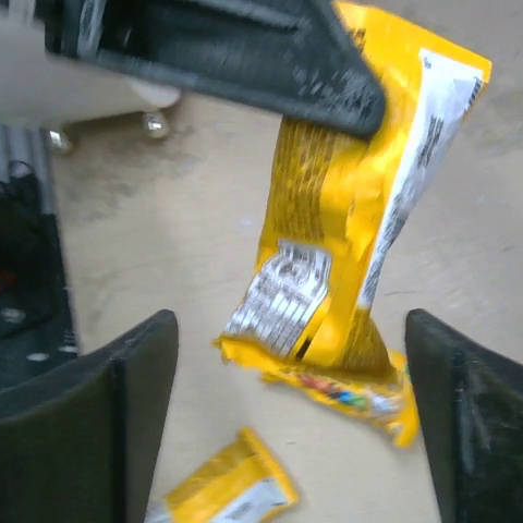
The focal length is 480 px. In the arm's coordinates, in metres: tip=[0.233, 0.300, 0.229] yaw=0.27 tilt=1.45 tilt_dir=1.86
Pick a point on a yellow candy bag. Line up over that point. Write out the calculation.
Yellow candy bag: pixel (302, 335)
Where the gripper would land: (291, 317)
Error right in the picture ≈ 0.003 m
Error up in the picture ≈ -0.006 m
Picture right, in the arm's axes = (cos(yaw), sin(yaw)) = (cos(0.27), sin(0.27)) = (0.964, 0.267)
Picture up, in the arm's axes = (-sin(yaw), cos(yaw)) = (-0.267, 0.964)
Move = error right * picture right + error up * picture up = 0.003 * (0.964, 0.267) + (-0.006) * (-0.267, 0.964) = (0.004, -0.005) m
New position = tip + move = (0.233, 0.300) + (0.004, -0.005) = (0.237, 0.295) m
Length of the move = sqrt(0.004^2 + (-0.005)^2) = 0.006 m
Lined up before moving (within 0.02 m)? 0.006 < 0.02, so yes
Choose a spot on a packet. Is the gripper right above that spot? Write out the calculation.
Packet: pixel (238, 490)
Where the gripper would land: (291, 317)
Error right in the picture ≈ -0.079 m
Error up in the picture ≈ -0.026 m
Picture right, in the arm's axes = (cos(yaw), sin(yaw)) = (cos(0.27), sin(0.27)) = (0.964, 0.267)
Picture up, in the arm's axes = (-sin(yaw), cos(yaw)) = (-0.267, 0.964)
Move = error right * picture right + error up * picture up = -0.079 * (0.964, 0.267) + (-0.026) * (-0.267, 0.964) = (-0.069, -0.046) m
New position = tip + move = (0.233, 0.300) + (-0.069, -0.046) = (0.164, 0.254) m
Length of the move = sqrt((-0.069)^2 + (-0.046)^2) = 0.083 m
Lined up (within 0.02 m)? 0.083 >= 0.02, so no
